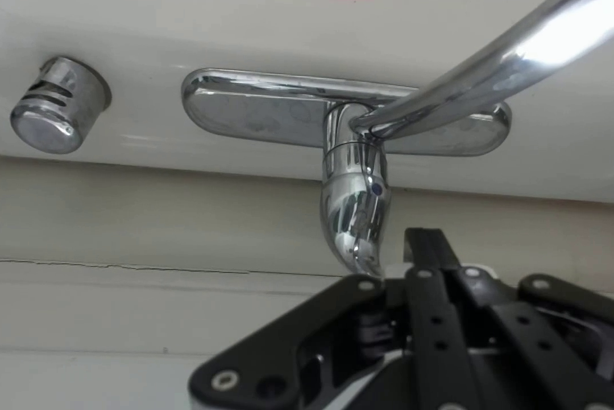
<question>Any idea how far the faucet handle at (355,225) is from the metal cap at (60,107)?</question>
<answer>21.3 cm.</answer>
